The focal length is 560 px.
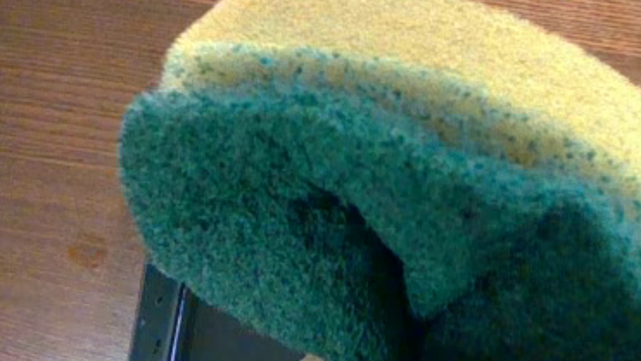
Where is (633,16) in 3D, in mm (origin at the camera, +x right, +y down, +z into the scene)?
(169, -89, 279)

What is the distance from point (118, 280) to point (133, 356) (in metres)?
0.06

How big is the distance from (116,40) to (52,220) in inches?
4.55

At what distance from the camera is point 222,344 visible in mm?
340

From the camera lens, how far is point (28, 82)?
1.203 ft

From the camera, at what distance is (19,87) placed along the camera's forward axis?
0.37 metres

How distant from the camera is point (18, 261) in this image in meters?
0.37

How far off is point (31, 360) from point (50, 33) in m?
0.20

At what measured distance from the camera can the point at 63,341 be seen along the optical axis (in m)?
0.37

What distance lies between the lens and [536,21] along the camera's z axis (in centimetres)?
29.2

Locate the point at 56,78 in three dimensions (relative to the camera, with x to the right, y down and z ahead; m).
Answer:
(-0.159, -0.063, 0.362)

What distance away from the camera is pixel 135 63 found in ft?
1.15

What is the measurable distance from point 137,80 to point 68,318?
15.0 cm

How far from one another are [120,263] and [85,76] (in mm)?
114

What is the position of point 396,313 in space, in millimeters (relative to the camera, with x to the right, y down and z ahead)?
(9, 16, 68)

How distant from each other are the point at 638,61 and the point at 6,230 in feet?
1.26

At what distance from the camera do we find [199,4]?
338mm

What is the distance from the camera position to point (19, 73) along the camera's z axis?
1.207ft
